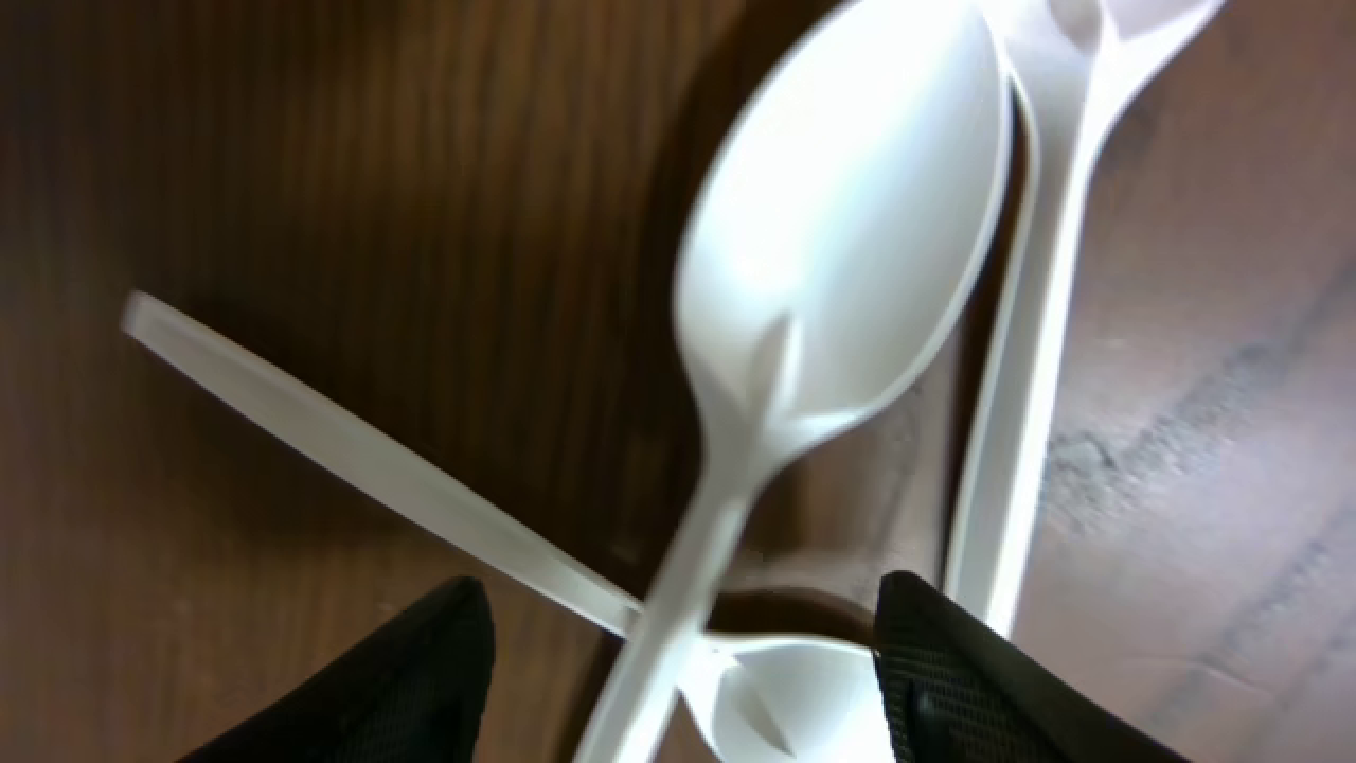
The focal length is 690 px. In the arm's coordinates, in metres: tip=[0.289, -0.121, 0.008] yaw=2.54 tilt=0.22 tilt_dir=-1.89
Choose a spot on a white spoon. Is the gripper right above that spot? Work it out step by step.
White spoon: pixel (1090, 49)
Where the gripper would land: (679, 557)
Offset right in the image ≈ 0.055 m
Offset up in the image ≈ 0.078 m
Image right, in the arm's axes = (cos(yaw), sin(yaw)) = (cos(2.54), sin(2.54)) = (-0.824, 0.566)
Image up, in the arm's axes = (-sin(yaw), cos(yaw)) = (-0.566, -0.824)
Move = offset right × image right + offset up × image up = 0.055 × (-0.824, 0.566) + 0.078 × (-0.566, -0.824) = (-0.089, -0.033) m
Goal = tip + move = (0.289, -0.121) + (-0.089, -0.033) = (0.200, -0.154) m
Length of the move = √((-0.089)² + (-0.033)²) = 0.095 m
Lined up (within 0.02 m)? 0.095 ≥ 0.02, so no
